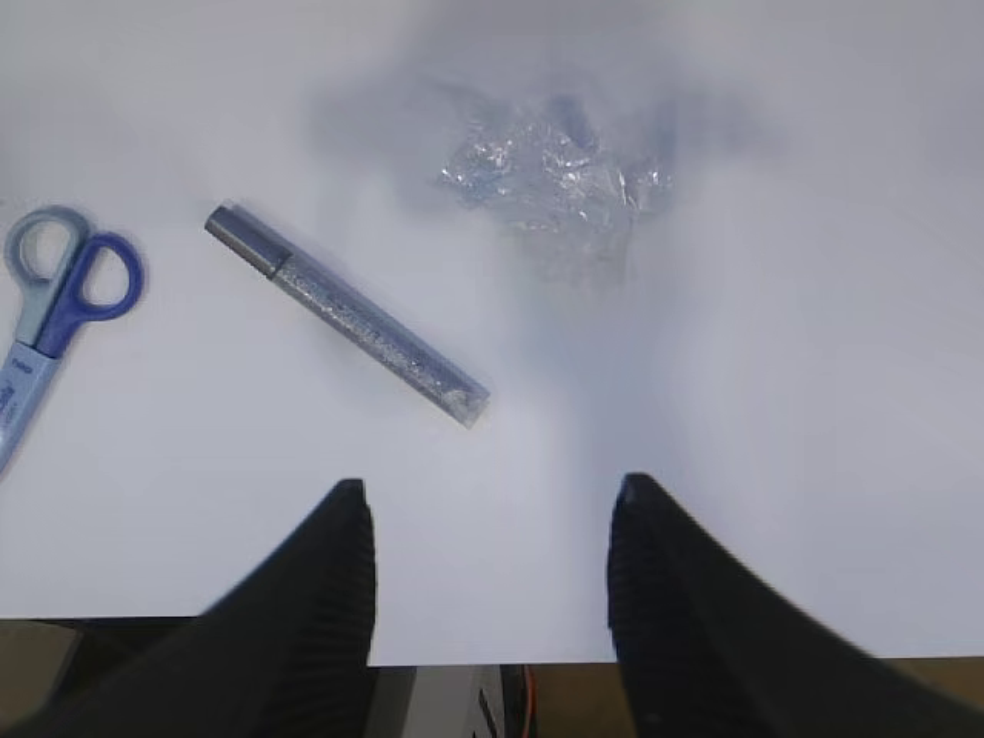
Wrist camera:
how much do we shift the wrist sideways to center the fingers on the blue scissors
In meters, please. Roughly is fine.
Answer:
left by 0.17
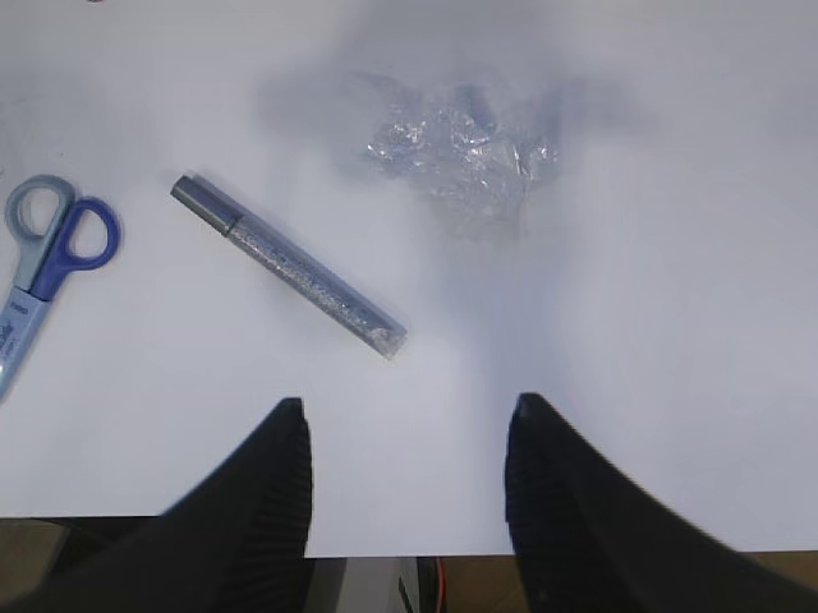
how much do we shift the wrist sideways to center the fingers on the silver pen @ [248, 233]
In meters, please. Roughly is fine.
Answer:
left by 0.07
